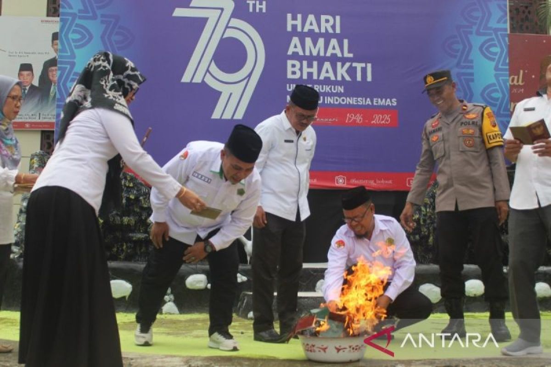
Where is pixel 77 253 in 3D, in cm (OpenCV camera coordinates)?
(-88, 31, 302)

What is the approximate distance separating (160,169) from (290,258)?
5.86ft

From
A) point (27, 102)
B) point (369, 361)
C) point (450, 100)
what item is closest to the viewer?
point (369, 361)

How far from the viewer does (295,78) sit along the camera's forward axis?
7344 millimetres

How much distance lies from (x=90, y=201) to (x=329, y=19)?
4.96 m

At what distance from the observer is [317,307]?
6113 millimetres

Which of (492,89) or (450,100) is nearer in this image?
(450,100)

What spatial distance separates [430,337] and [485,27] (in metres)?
4.35

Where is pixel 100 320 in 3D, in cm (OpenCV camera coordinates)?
(-77, 61, 303)

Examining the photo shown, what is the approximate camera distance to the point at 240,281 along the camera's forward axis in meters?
6.60

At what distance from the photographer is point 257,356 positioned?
153 inches

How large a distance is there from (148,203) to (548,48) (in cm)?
522

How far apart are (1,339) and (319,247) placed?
12.7 ft

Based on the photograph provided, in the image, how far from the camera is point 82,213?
3047 millimetres

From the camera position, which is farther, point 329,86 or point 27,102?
point 27,102

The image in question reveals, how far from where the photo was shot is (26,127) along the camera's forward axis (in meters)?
9.22

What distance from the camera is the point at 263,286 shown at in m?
4.66

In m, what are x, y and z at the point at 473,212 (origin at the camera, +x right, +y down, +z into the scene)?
(1.34, 0.20, 4.62)

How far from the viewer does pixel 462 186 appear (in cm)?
463

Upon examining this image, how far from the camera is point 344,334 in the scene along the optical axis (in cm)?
369

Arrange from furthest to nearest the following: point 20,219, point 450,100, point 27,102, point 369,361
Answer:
point 27,102 > point 20,219 > point 450,100 > point 369,361

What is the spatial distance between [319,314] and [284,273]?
1.04m

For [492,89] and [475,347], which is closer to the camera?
[475,347]
